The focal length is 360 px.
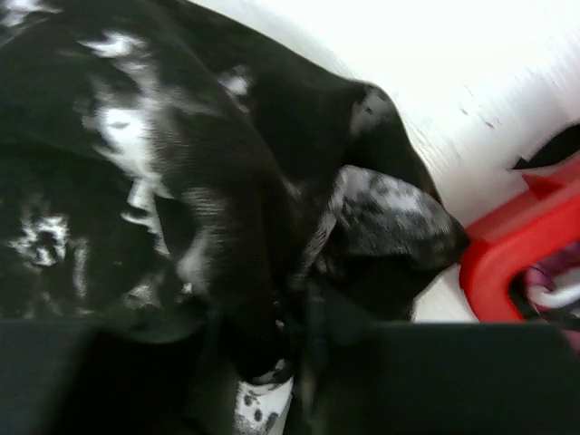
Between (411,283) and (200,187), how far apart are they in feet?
0.330

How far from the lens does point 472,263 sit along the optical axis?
0.442ft

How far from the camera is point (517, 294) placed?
0.449 ft

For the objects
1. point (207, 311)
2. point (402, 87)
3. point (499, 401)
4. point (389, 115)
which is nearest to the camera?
point (499, 401)

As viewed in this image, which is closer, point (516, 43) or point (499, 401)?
point (499, 401)

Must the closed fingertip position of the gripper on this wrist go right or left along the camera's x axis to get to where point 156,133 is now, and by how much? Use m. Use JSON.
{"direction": "left", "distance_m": 0.030}

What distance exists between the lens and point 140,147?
0.312 feet

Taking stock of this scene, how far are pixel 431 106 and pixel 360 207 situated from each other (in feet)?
0.277

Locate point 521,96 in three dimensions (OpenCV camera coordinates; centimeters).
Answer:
(11.9, -6.5, 18.0)

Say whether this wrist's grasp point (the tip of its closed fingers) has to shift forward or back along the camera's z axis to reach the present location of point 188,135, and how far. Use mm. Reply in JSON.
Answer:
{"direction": "back", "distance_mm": 54}

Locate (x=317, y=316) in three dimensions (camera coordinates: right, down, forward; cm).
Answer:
(0.6, 2.2, 8.4)

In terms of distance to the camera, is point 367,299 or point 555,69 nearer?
point 367,299

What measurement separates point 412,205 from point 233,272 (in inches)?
3.27

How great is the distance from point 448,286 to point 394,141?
0.340 ft

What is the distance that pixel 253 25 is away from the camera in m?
0.193

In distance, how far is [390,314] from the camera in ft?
0.480

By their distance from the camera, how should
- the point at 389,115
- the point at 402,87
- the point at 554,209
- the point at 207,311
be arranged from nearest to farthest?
the point at 207,311, the point at 554,209, the point at 389,115, the point at 402,87

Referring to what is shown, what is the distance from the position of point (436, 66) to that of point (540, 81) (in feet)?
0.170

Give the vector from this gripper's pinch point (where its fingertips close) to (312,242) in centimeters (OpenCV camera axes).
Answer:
(1.4, -1.0, -2.3)

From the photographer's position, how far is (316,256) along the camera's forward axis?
133 mm

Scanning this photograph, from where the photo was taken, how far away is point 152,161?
9.4 cm

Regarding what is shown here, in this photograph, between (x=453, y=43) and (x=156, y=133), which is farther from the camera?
(x=453, y=43)

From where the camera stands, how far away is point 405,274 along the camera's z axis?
15.0cm

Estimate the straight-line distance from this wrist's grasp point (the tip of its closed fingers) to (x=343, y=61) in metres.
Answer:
0.116

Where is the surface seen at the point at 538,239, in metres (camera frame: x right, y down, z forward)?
(0.089, 0.006, 0.126)

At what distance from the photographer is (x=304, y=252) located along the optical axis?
0.123 metres

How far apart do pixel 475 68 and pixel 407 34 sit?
39 millimetres
